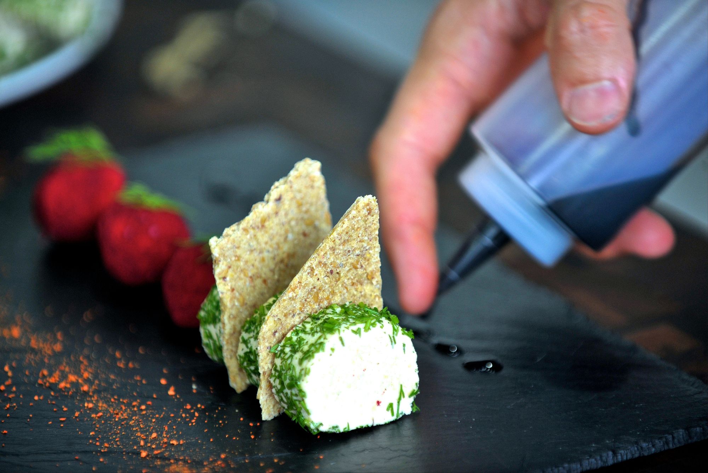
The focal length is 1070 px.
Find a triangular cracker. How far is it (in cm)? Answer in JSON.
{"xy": [266, 252], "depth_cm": 27.7}
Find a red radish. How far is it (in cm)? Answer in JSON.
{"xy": [75, 183], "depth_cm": 33.8}
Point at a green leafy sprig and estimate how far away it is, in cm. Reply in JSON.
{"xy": [73, 146], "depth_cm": 34.8}
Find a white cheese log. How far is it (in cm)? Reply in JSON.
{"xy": [345, 369], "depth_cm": 25.3}
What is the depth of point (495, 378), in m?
0.284
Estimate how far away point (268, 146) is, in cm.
41.2
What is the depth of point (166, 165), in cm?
39.5
